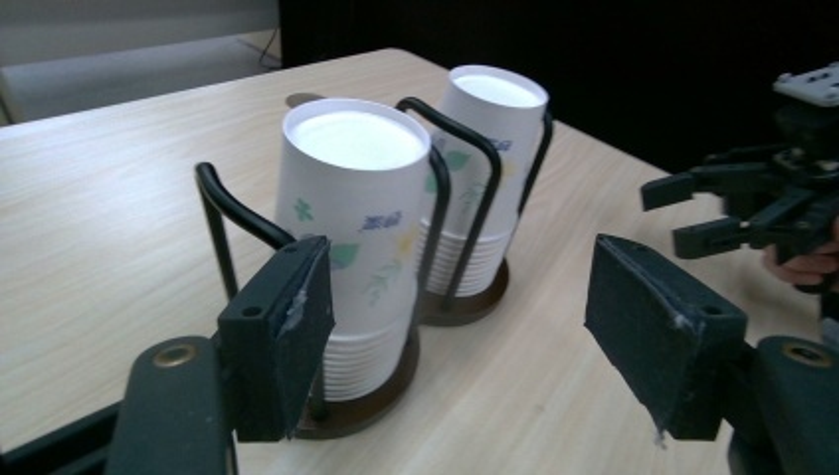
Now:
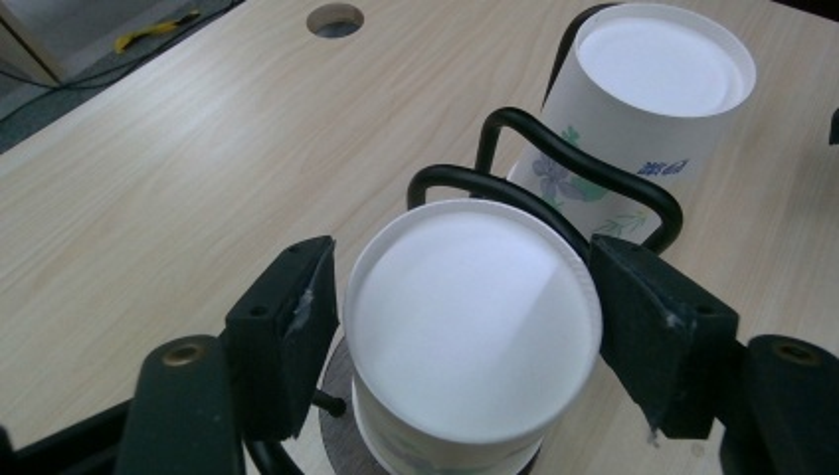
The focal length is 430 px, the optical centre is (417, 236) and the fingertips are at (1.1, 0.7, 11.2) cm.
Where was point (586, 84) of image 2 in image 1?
[457, 90]
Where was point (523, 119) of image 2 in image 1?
[420, 104]
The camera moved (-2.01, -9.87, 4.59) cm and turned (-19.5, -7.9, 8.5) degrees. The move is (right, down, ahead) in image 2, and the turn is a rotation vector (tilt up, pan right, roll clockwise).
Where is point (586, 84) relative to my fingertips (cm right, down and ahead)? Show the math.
Same point in image 1: (457, 90)
Lens distortion: small
With the camera's turn undone = (457, 90) rotated by (19.5, 7.9, -8.5) degrees = (493, -120)
Disparity in y = -120 − 84 = -204 px
Pixels from centre = -120 − 236 = -356 px
Depth = (focal length × move down − pixels from centre × move ahead) / disparity = (430 × (-9.87) − (-356) × 4.59) / (-204) = (-4244.1 − (-1634.04)) / (-204) = -2610.06 / (-204) = 12.8 cm
Right of the camera = (x − centre x) × depth / focal length = (586 − 417) × 12.8 / 430 = 5.0 cm
Down from the camera = (y − centre y) × depth / focal length = (84 − 236) × 12.8 / 430 = -4.5 cm
Offset = (right, down, depth) − fingertips = (5.0, -4.5, 12.8) − (1.1, 0.7, 11.2) = (3.9, -5.2, 1.6) cm
Between the fingers? no
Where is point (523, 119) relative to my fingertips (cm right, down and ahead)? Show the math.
Same point in image 1: (420, 104)
Lens distortion: small
With the camera's turn undone = (420, 104) rotated by (19.5, 7.9, -8.5) degrees = (450, -88)
Disparity in y = -88 − 119 = -207 px
Pixels from centre = -88 − 236 = -324 px
Depth = (focal length × move down − pixels from centre × move ahead) / disparity = (430 × (-9.87) − (-324) × 4.59) / (-207) = (-4244.1 − (-1487.16)) / (-207) = -2756.94 / (-207) = 13.3 cm
Right of the camera = (x − centre x) × depth / focal length = (523 − 417) × 13.3 / 430 = 3.3 cm
Down from the camera = (y − centre y) × depth / focal length = (119 − 236) × 13.3 / 430 = -3.6 cm
Offset = (right, down, depth) − fingertips = (3.3, -3.6, 13.3) − (1.1, 0.7, 11.2) = (2.2, -4.3, 2.1) cm
Between the fingers? no
